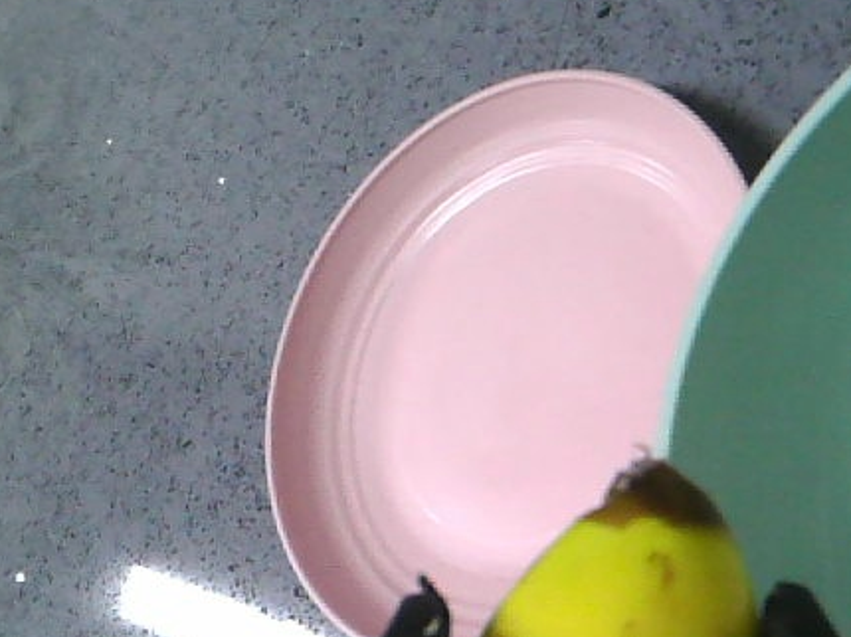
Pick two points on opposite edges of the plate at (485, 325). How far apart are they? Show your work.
Real size ≈ 19.4 cm
Edges: (291, 563), (684, 108)
Apparent size = √((684 - 291)² + (563 - 108)²) = 601 px
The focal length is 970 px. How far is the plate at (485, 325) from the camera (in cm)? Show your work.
Distance = focal length · real size / apparent size = 970 · 19.4 / 601 = 31.3 cm
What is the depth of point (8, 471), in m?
0.500
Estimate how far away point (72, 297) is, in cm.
51.8
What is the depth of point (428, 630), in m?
0.102
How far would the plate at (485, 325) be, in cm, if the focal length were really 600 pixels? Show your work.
Distance = focal length · real size / apparent size = 600 · 19.4 / 601 = 19.4 cm
